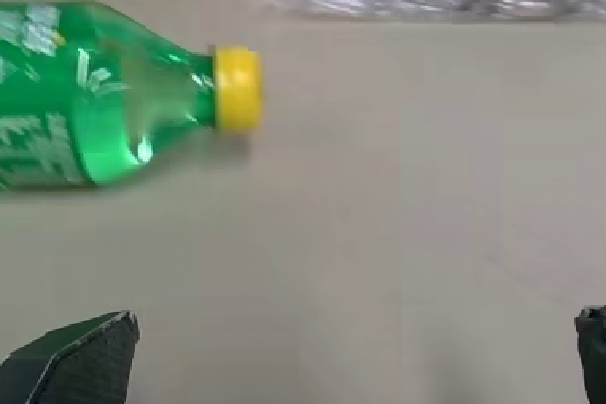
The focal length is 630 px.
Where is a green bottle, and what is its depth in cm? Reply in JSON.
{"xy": [13, 89], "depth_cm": 18.3}
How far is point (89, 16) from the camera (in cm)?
19.5
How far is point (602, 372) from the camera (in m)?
0.091
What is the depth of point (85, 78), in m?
0.186
